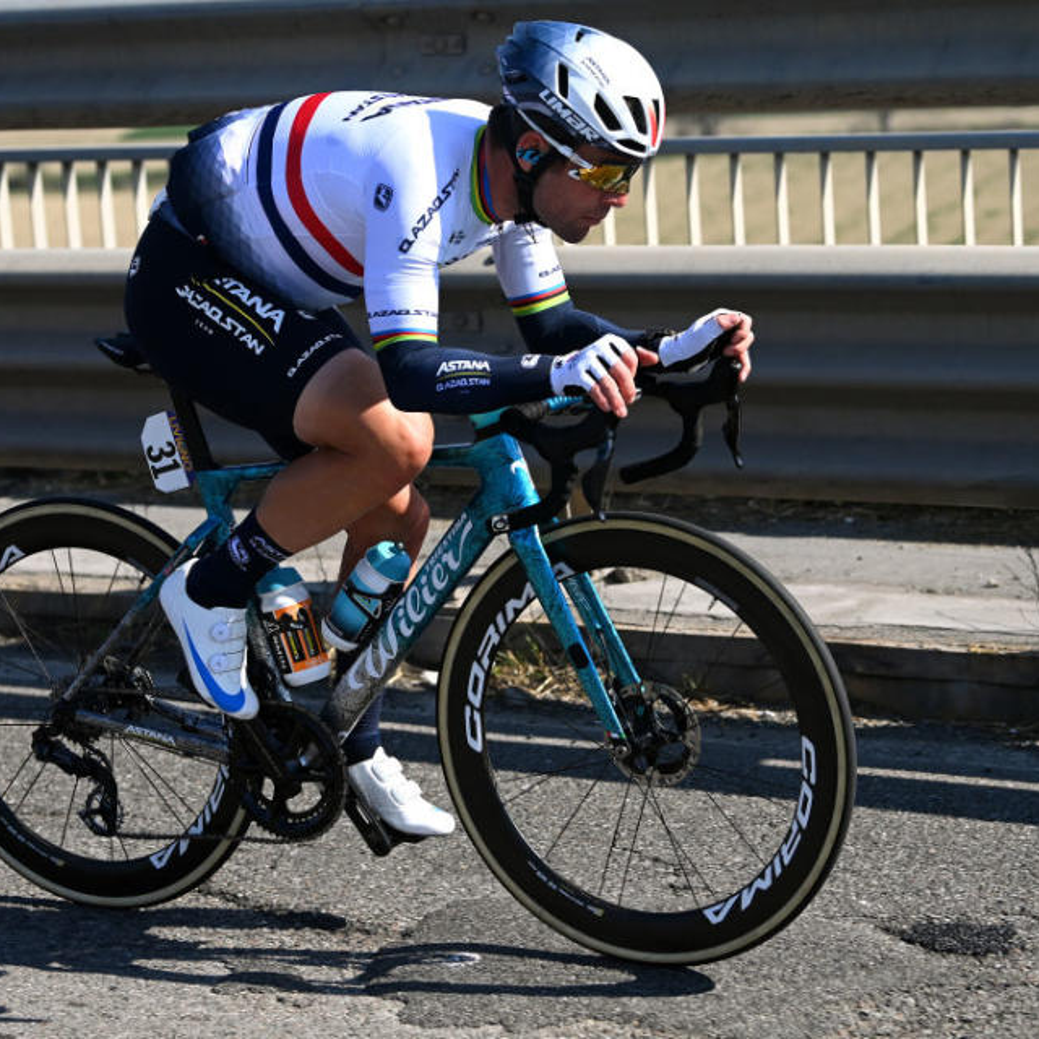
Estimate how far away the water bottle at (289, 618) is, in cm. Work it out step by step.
Endpoints: (272, 570), (310, 684)
True size ≈ 25.7 cm
Apparent size = √((310 - 272)² + (684 - 570)²) = 120 px
Focal length ≈ 4030 px
Distance from the camera = focal length · true size / apparent size = 4030 · 25.7 / 120 = 863.1 cm
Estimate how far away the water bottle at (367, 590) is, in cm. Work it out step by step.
Endpoints: (402, 547), (329, 646)
True size ≈ 26.4 cm
Apparent size = √((402 - 329)² + (646 - 547)²) = 123 px
Distance from the camera = focal length · true size / apparent size = 4030 · 26.4 / 123 = 865.0 cm
